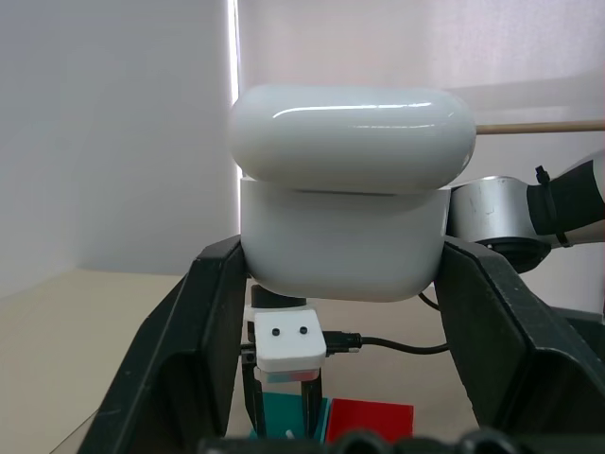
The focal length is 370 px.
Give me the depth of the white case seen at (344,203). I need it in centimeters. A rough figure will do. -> 8 centimeters
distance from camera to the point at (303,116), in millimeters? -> 69 millimeters
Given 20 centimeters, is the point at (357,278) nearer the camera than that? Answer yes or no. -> Yes
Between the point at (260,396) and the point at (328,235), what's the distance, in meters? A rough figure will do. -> 0.25 meters
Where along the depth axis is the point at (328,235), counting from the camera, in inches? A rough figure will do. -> 3 inches
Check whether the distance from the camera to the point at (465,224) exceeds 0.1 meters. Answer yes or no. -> Yes
